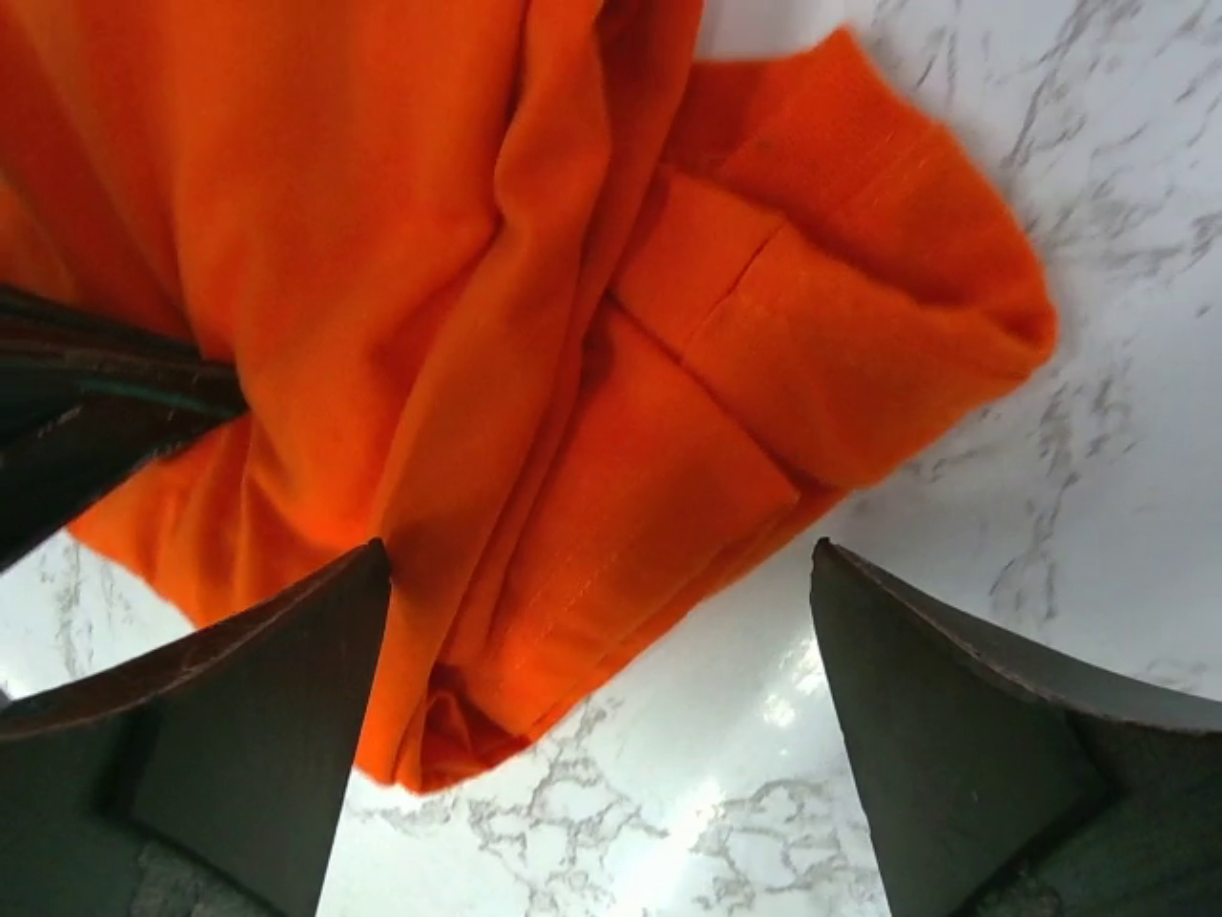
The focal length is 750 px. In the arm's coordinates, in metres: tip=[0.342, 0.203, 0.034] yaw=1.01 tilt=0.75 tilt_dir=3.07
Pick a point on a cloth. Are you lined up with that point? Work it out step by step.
Cloth: pixel (575, 306)
Where the gripper would land if it went straight down: (597, 564)
Error right in the image ≈ -0.001 m
Error up in the image ≈ 0.050 m
Image right, in the arm's axes = (cos(yaw), sin(yaw)) = (cos(1.01), sin(1.01)) = (0.532, 0.847)
Image up, in the arm's axes = (-sin(yaw), cos(yaw)) = (-0.847, 0.532)
Move = error right × image right + error up × image up = -0.001 × (0.532, 0.847) + 0.050 × (-0.847, 0.532) = (-0.043, 0.026) m
Target = tip + move = (0.342, 0.203) + (-0.043, 0.026) = (0.299, 0.229) m
Distance to move = √((-0.043)² + 0.026²) = 0.050 m
Lined up (within 0.02 m)? 0.050 ≥ 0.02, so no
